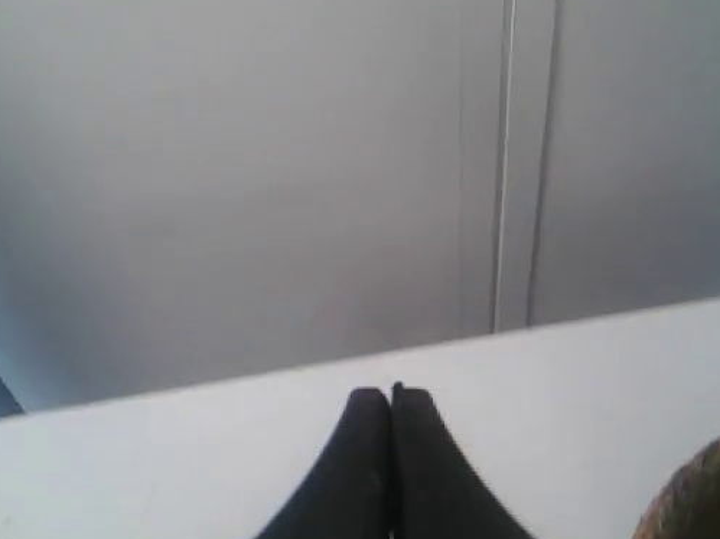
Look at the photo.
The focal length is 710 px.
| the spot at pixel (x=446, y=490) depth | 8 cm |
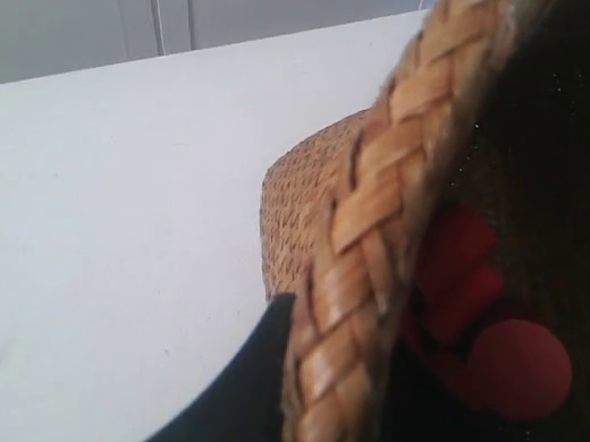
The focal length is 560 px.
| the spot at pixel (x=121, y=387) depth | 39 cm |
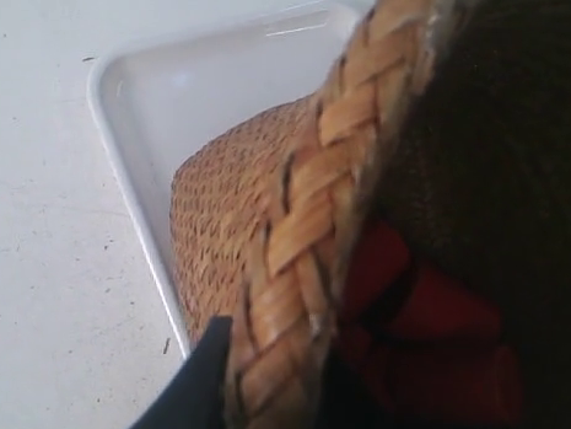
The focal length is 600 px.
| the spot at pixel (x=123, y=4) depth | 37 cm |
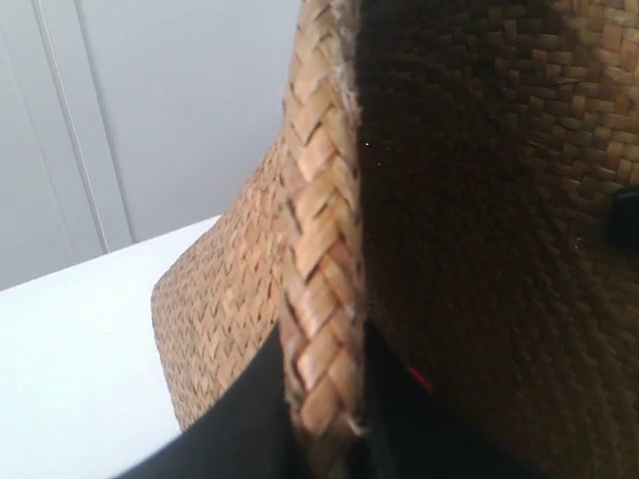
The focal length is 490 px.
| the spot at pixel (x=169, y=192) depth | 67 cm |
